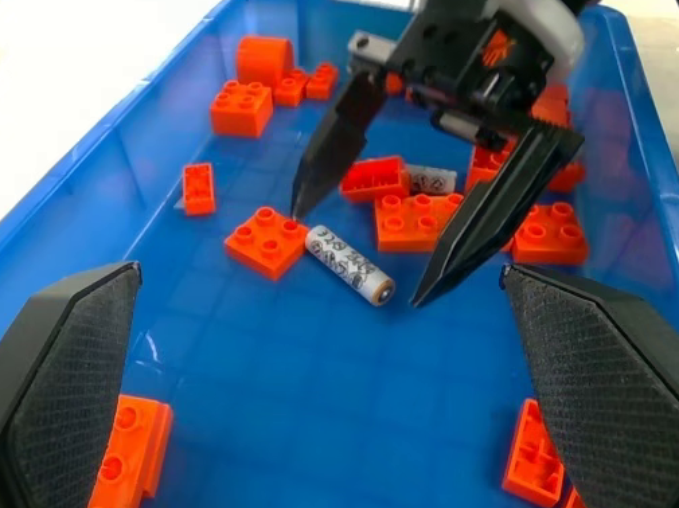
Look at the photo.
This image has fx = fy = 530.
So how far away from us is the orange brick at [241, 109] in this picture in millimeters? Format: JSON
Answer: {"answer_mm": 315}
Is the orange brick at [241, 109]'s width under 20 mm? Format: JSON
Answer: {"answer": false}
